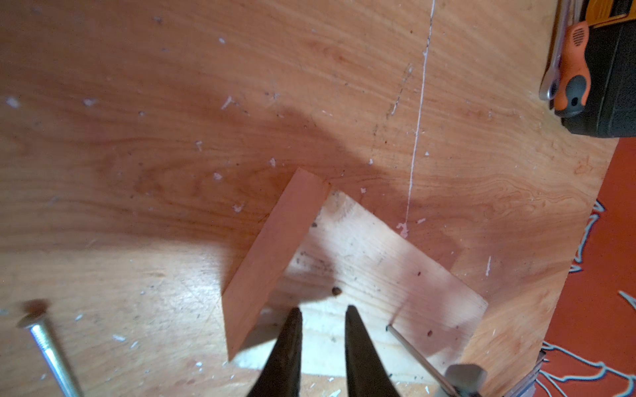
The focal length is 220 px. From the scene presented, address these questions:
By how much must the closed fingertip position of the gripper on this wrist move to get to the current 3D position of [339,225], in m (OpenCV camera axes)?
(0.008, -0.037, 0.000)

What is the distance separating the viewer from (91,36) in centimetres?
7.6

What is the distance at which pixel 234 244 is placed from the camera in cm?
11.6

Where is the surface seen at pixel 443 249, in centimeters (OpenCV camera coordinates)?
(11.8, 5.2, 21.5)

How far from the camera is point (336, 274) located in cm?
10.1

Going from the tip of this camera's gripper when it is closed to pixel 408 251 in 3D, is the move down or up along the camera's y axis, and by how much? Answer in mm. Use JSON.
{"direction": "up", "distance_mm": 19}

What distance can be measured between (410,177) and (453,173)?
5.5 centimetres

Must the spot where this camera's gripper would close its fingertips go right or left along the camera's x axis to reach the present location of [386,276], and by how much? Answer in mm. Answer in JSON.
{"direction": "right", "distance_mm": 34}

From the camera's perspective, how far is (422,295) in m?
0.140

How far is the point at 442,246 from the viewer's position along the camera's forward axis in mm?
214

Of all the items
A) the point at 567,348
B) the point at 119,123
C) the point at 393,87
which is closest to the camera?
the point at 119,123

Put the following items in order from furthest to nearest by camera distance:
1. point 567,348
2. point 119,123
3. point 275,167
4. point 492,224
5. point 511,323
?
point 567,348 → point 511,323 → point 492,224 → point 275,167 → point 119,123

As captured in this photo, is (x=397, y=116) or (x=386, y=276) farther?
(x=397, y=116)

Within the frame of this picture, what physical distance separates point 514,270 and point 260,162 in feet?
1.277

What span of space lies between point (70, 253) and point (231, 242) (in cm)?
5.9

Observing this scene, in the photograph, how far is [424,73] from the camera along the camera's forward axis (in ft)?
0.499

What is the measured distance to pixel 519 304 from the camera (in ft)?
1.200

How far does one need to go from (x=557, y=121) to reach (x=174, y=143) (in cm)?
40.1

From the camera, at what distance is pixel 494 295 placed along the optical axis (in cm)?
30.5

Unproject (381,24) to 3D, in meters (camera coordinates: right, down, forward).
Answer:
(0.035, -0.090, 0.129)

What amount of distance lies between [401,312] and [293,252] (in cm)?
8.6

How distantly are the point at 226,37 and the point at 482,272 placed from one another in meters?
0.331

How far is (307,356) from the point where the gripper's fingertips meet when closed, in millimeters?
25

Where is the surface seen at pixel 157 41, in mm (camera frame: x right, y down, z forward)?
(-63, -53, 84)

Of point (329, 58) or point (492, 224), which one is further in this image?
point (492, 224)

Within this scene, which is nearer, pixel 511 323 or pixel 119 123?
pixel 119 123

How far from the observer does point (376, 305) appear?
0.395 ft
